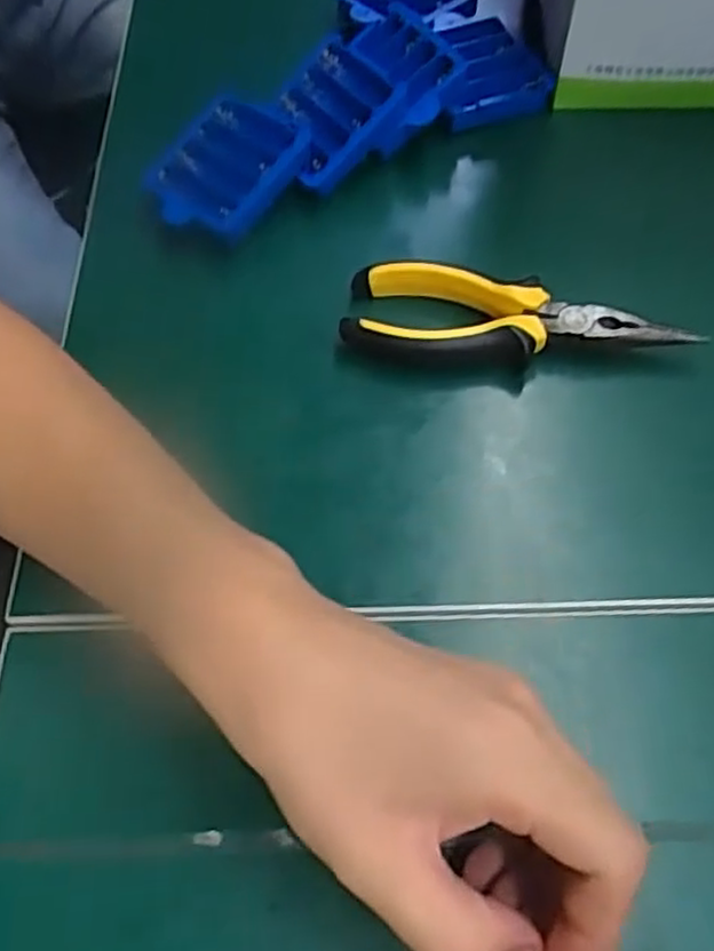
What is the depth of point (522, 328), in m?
0.36
